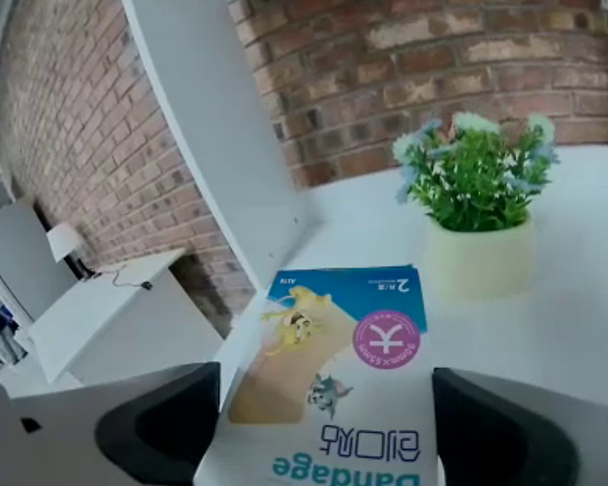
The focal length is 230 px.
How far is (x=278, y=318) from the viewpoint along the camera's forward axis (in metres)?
0.11

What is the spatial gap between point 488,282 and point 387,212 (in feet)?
0.91

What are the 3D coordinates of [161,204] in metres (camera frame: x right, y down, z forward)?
(-0.529, -0.145, 0.807)

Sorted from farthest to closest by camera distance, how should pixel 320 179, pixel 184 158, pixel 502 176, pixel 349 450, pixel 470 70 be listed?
1. pixel 320 179
2. pixel 470 70
3. pixel 184 158
4. pixel 502 176
5. pixel 349 450

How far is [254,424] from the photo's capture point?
0.268 feet

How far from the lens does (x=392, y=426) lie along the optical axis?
70 millimetres

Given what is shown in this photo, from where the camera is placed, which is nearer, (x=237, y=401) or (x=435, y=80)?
(x=237, y=401)

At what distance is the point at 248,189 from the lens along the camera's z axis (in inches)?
14.60

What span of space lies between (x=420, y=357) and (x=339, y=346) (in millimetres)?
37

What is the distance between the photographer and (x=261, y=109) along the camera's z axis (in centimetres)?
43.1

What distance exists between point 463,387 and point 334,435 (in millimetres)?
52

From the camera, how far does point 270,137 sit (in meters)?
0.45

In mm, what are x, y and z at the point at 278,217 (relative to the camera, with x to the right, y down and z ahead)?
(-49, -49, 442)

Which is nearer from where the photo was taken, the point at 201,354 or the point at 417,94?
the point at 417,94

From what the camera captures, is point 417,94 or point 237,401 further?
point 417,94

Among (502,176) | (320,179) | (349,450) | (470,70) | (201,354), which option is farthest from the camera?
(201,354)

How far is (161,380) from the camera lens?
0.07 m

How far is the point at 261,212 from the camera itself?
395 mm

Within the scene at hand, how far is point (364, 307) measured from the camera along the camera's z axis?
108mm

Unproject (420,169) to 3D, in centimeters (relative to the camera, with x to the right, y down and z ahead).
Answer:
(12.0, -7.9, 22.3)

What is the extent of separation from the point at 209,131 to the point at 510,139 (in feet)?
1.84

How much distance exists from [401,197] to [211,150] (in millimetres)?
254

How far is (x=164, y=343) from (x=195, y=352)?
0.15m
